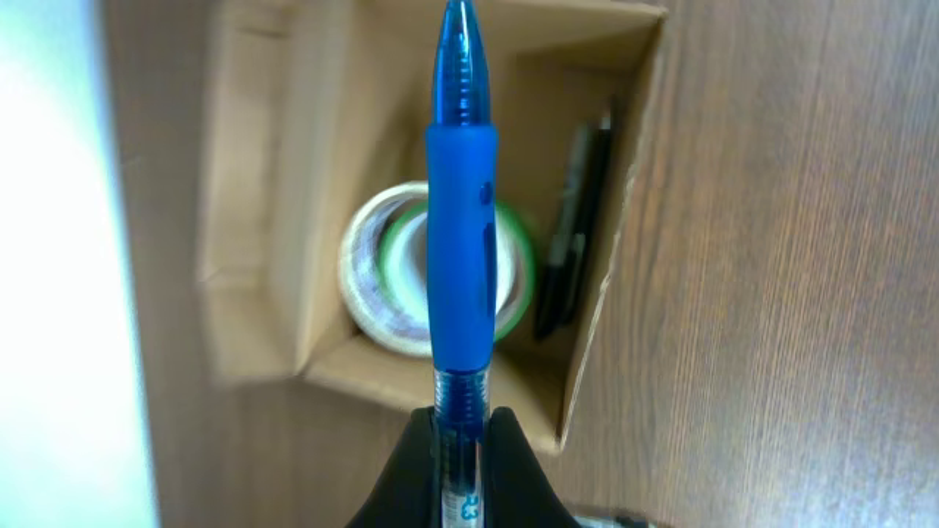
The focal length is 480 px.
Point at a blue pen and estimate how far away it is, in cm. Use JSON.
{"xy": [461, 131], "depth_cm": 7.3}
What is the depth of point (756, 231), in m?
0.28
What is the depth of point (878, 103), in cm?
24.9
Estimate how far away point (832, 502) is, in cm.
29.2
